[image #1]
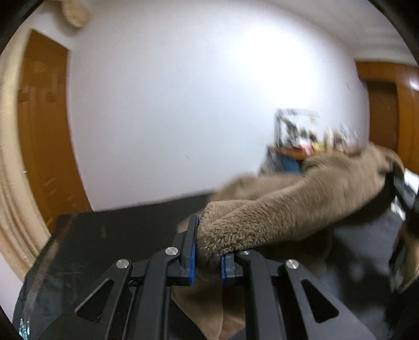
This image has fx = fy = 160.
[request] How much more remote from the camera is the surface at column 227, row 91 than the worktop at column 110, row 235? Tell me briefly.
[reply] by 112 cm
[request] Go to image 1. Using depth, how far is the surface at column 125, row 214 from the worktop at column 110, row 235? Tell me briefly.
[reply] Around 13 cm.
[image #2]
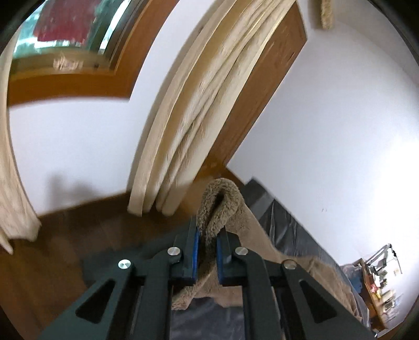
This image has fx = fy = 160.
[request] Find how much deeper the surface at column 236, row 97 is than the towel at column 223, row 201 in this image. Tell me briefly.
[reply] 55 cm, approximately.
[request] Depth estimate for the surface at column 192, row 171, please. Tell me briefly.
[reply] 87 cm.
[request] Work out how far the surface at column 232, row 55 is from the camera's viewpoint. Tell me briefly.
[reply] Depth: 50 cm.
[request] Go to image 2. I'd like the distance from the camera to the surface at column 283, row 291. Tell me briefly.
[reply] Depth: 5 cm.
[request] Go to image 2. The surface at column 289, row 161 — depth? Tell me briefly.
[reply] Its depth is about 156 cm.
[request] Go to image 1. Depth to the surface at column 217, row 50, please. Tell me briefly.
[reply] Looks like 135 cm.
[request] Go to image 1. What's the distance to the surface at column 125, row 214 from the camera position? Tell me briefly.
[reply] The surface at column 125, row 214 sits about 54 cm away.
